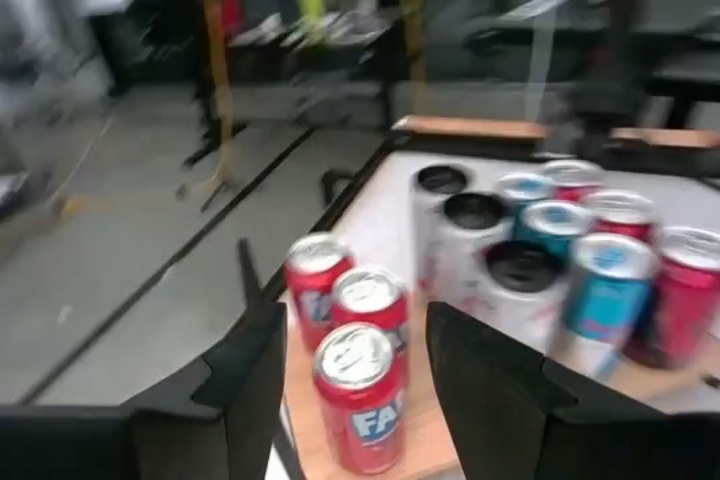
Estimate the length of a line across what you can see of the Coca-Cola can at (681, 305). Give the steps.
Real size ≈ 12.3 cm
Opposite edges: (663, 366), (704, 230)
Apparent size = √((704 - 663)² + (366 - 230)²) = 142 px
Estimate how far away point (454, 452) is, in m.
0.354
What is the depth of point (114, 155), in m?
3.192
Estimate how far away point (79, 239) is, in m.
2.383
